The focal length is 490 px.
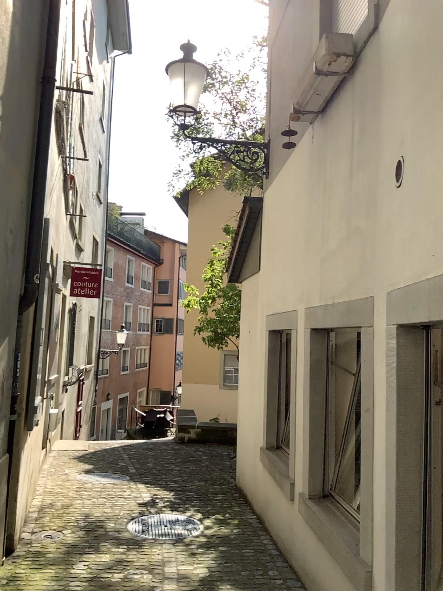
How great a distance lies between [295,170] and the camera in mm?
4180

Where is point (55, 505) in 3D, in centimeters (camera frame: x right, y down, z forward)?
(-167, 212, 493)

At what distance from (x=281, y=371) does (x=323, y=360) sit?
128 cm

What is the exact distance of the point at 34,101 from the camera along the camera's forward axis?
3518mm

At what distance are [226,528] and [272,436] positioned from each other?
0.97 meters

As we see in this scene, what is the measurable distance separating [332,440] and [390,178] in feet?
6.83

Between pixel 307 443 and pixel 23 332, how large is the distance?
2264 millimetres

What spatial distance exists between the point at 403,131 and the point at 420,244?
0.54 meters

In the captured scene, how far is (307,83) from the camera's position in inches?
124

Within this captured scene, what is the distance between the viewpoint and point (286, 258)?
432cm

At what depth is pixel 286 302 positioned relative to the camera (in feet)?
13.8

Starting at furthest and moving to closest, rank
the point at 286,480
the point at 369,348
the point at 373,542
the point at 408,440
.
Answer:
the point at 286,480, the point at 369,348, the point at 373,542, the point at 408,440

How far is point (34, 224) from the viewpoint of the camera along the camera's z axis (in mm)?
3641

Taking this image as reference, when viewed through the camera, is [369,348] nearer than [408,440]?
No

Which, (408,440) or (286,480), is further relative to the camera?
(286,480)

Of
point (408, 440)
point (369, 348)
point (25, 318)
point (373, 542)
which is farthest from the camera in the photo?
point (25, 318)

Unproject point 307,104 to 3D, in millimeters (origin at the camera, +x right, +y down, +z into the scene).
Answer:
(561, -1262, 3273)

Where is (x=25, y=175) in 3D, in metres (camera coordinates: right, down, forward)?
(-1.38, -0.83, 3.45)

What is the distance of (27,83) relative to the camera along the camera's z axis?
3.34 m

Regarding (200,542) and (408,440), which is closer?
(408,440)

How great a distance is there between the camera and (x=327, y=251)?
128 inches

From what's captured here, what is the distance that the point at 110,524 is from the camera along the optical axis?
4.52 m

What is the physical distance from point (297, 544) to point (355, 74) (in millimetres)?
3104
